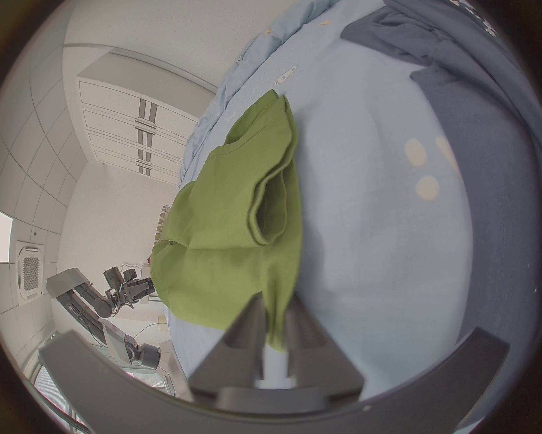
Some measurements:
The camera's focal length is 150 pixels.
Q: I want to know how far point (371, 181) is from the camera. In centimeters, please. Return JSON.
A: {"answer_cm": 6.1}
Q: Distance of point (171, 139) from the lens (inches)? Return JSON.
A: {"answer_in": 50.5}
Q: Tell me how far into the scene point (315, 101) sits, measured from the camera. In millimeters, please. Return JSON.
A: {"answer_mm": 106}
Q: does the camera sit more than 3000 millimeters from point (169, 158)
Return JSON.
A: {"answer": false}
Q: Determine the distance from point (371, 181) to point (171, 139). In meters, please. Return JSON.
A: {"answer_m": 1.851}
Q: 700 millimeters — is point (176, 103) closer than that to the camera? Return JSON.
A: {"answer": false}
